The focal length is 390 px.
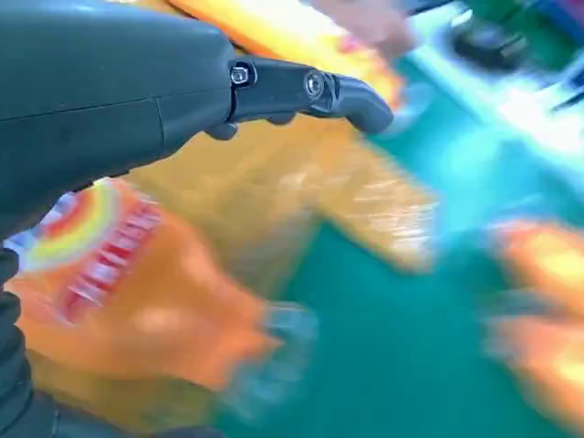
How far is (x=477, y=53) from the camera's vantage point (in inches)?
28.86

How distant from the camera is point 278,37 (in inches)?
13.45

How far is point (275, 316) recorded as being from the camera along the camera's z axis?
247 millimetres

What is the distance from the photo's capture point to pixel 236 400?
207 mm

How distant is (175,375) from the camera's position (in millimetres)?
200
